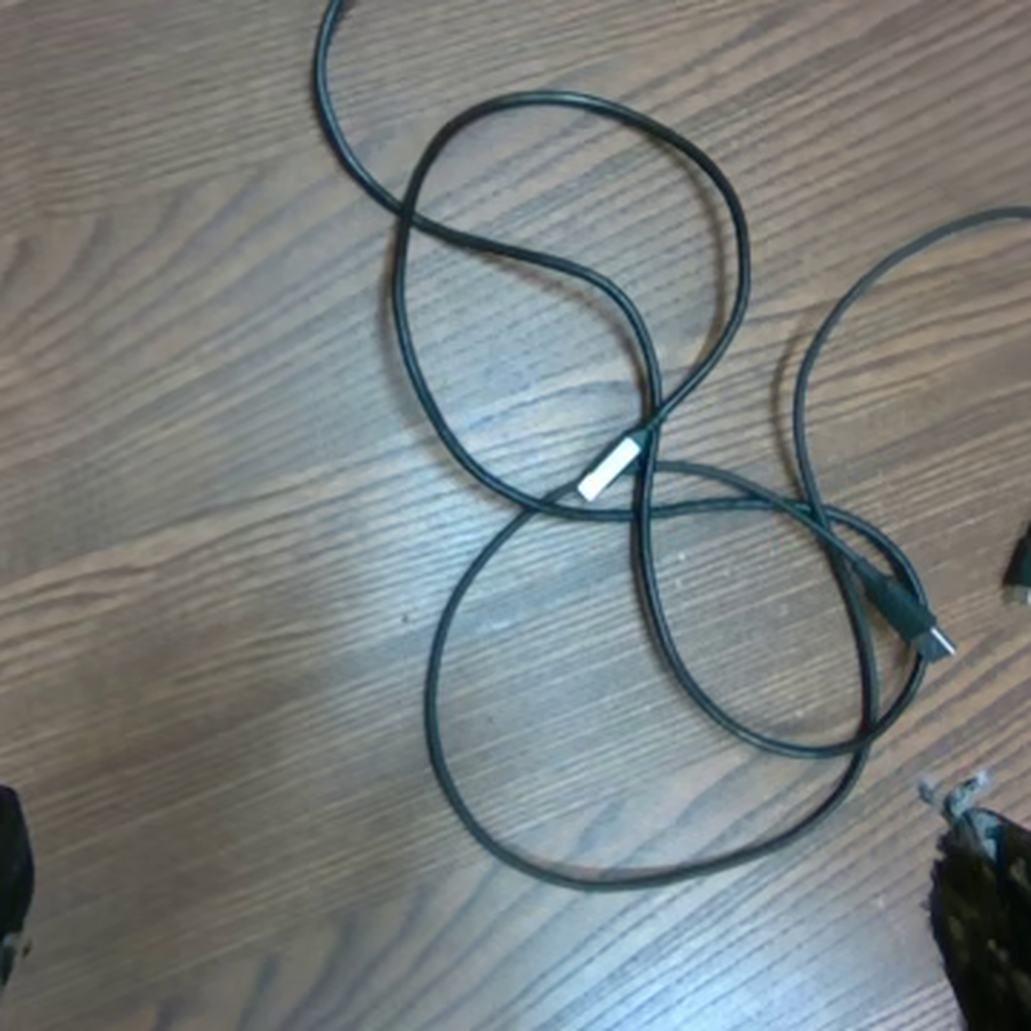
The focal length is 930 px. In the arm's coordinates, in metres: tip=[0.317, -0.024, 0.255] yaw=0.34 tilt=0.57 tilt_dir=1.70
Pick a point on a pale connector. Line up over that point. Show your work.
Pale connector: at (608, 468)
Going straight down, the gripper lands at: (399, 674)
Offset right in the image ≈ 0.079 m
Offset up in the image ≈ 0.080 m
Image right, in the arm's axes = (cos(yaw), sin(yaw)) = (cos(0.34), sin(0.34)) = (0.943, 0.333)
Image up, in the arm's axes = (-sin(yaw), cos(yaw)) = (-0.333, 0.943)
Move = offset right × image right + offset up × image up = 0.079 × (0.943, 0.333) + 0.080 × (-0.333, 0.943) = (0.048, 0.102) m
Goal = tip + move = (0.317, -0.024) + (0.048, 0.102) = (0.365, 0.078) m
Length of the move = √(0.048² + 0.102²) = 0.113 m
Already lined up (within 0.02 m)? 0.113 ≥ 0.02, so no
